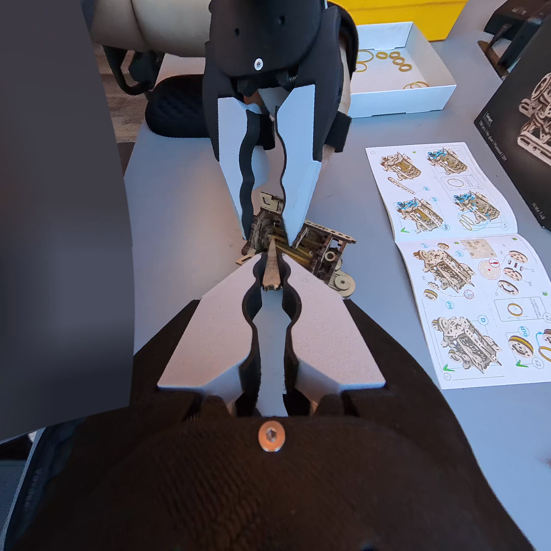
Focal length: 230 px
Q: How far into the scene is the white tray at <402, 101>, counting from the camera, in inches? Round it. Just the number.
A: 13
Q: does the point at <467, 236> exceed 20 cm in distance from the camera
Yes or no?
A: yes
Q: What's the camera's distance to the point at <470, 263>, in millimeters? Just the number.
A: 247
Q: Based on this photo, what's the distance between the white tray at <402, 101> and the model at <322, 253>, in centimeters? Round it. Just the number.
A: 32
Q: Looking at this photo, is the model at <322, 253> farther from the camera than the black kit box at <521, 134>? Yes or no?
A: no
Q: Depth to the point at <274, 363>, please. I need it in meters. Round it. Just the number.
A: 0.22
